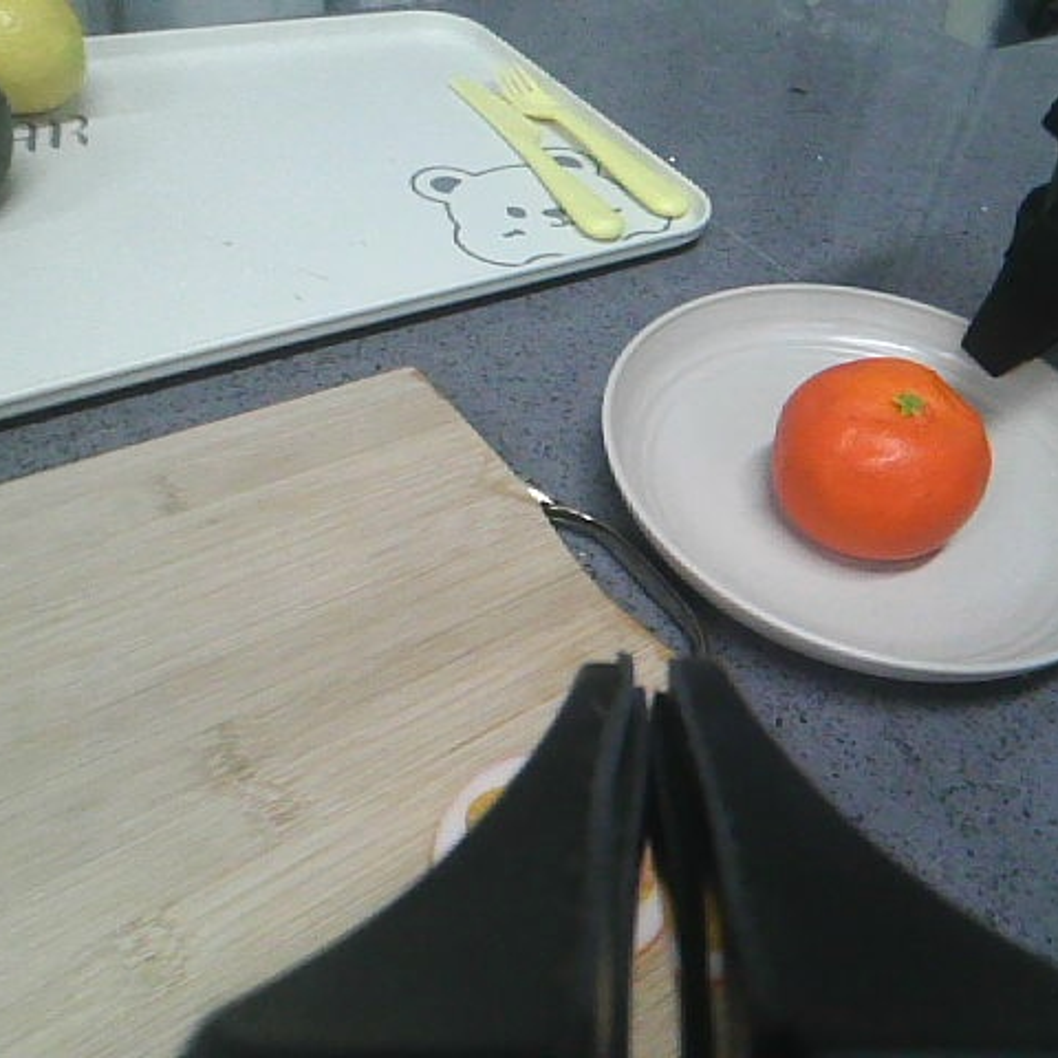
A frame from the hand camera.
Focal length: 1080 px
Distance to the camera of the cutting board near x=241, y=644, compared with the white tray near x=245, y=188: closer.
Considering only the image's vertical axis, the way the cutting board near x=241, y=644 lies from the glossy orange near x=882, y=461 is down.
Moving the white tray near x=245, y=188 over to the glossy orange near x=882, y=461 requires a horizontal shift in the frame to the right.
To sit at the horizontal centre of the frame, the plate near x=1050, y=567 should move left.
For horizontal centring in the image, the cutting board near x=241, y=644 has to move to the right.
